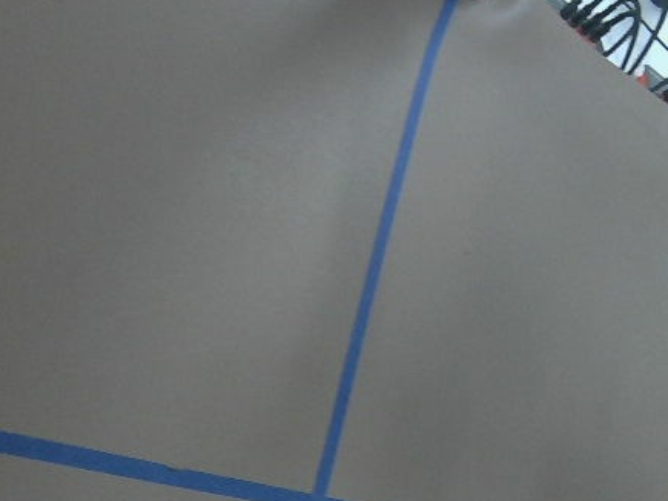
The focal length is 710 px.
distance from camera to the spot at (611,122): 0.600 metres
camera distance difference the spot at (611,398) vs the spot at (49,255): 0.221 metres
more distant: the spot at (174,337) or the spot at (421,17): The spot at (421,17)
